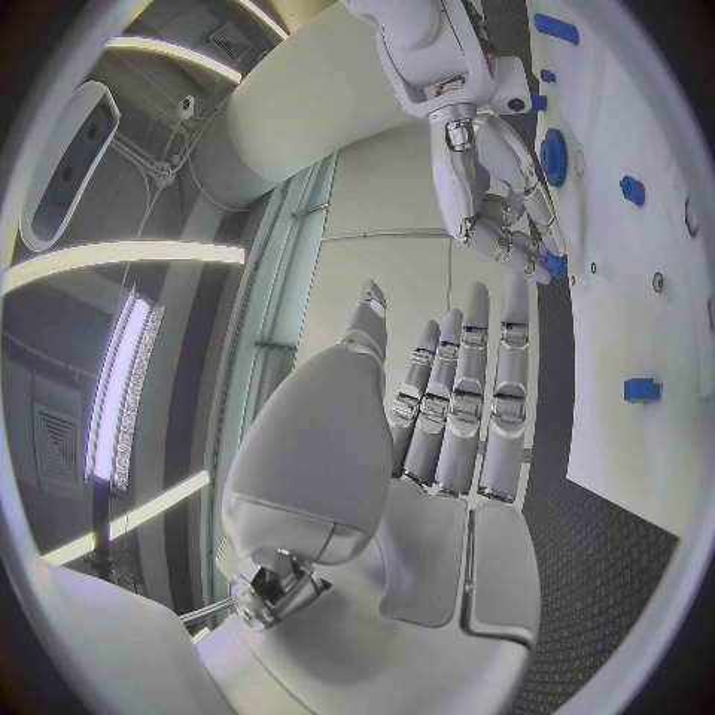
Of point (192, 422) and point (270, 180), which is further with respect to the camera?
point (192, 422)

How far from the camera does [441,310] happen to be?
2.891 feet

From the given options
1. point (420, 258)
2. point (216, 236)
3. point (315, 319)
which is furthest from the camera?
point (216, 236)

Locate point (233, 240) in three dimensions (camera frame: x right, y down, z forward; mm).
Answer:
(-1247, -943, 1636)

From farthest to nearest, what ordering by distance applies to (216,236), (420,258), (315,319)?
1. (216,236)
2. (315,319)
3. (420,258)

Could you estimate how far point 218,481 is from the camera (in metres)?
1.653

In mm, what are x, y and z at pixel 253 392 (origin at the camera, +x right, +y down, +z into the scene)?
(-1119, 276, 1958)

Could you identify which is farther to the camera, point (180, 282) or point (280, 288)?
point (280, 288)

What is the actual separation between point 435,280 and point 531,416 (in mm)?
653

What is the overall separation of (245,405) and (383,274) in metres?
1.811

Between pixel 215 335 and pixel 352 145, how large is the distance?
178.7 centimetres

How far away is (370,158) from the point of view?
1152mm

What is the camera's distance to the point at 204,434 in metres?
1.502

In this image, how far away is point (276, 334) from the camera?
74.69 inches

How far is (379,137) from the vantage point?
1.133m

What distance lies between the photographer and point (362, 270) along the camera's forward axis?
1.103 m

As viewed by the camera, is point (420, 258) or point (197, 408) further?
point (197, 408)

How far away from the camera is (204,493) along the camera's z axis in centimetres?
152.4

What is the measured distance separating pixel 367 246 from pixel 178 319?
1708 millimetres

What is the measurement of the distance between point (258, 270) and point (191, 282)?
2.162 feet

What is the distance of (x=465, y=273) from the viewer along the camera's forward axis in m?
0.851

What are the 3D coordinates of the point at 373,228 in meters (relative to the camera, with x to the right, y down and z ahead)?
(0.079, -0.623, 1.100)

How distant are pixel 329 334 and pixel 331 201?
0.790 m
